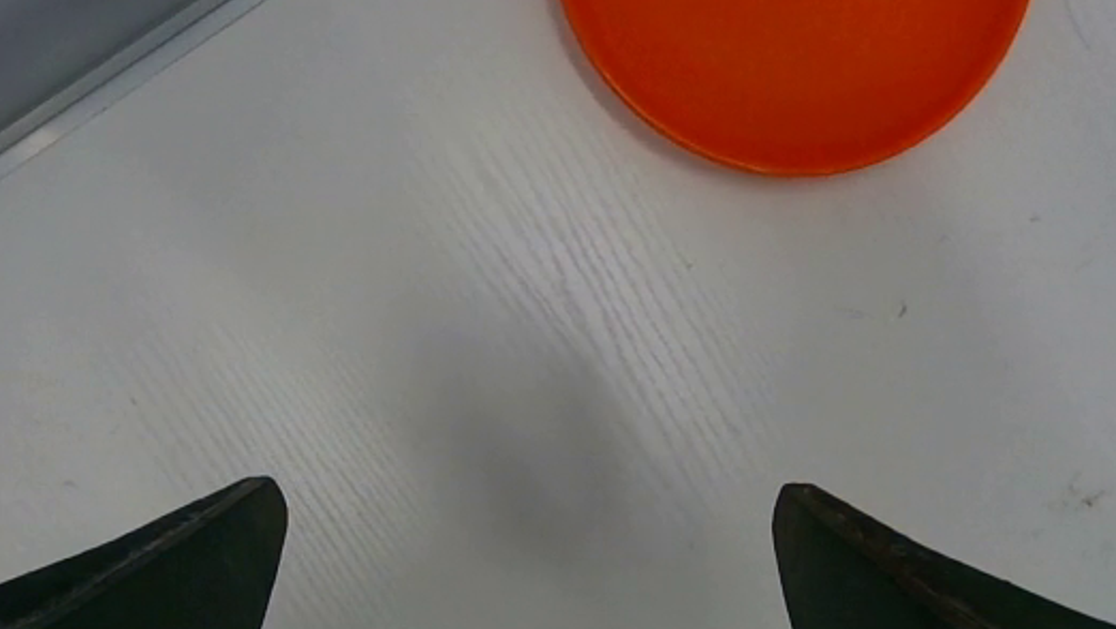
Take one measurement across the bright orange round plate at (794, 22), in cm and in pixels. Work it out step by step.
Real span: about 13.9 cm
Edge pixels: (571, 24), (1018, 24)
Span in pixels = 1018 - 571 = 447 px
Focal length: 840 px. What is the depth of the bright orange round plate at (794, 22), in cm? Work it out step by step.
Distance from the camera = focal length * real span / span in pixels = 840 * 13.9 / 447 = 26.1 cm
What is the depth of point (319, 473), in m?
0.267
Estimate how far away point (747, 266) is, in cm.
27.2
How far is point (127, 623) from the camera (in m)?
0.096
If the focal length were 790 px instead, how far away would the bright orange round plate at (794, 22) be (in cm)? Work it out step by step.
Distance from the camera = focal length * real span / span in pixels = 790 * 13.9 / 447 = 24.6 cm
